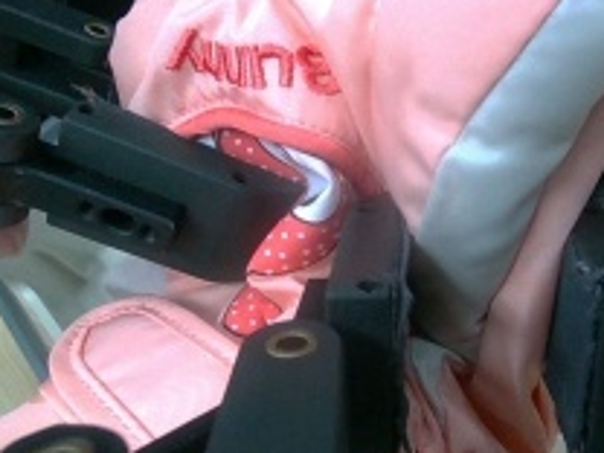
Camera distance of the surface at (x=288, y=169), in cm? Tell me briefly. Estimated at 10.1 cm.
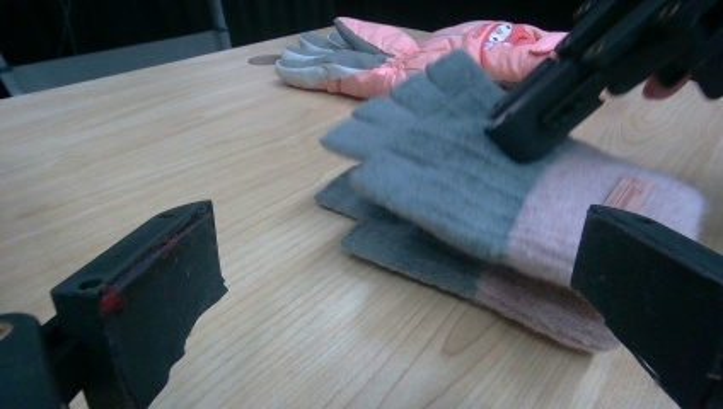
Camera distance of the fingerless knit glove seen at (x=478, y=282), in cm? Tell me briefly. Estimated at 15.9 cm.
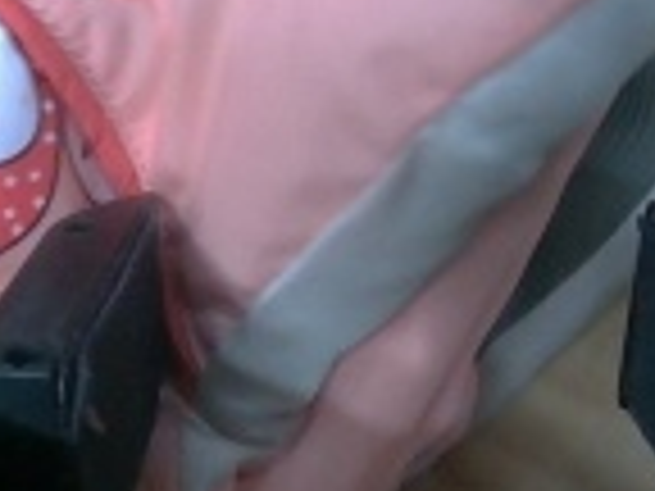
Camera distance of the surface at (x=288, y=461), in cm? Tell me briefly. Estimated at 10.6 cm.
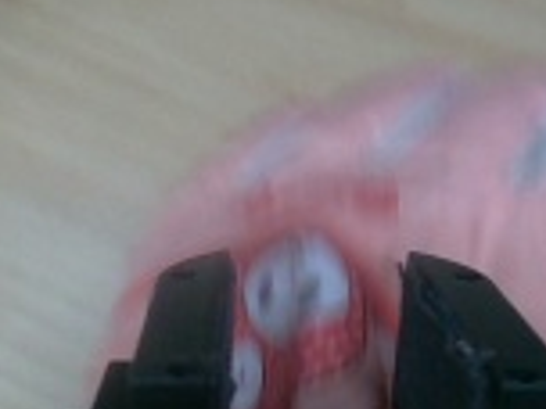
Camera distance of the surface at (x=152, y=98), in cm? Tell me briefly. Estimated at 25.3 cm.
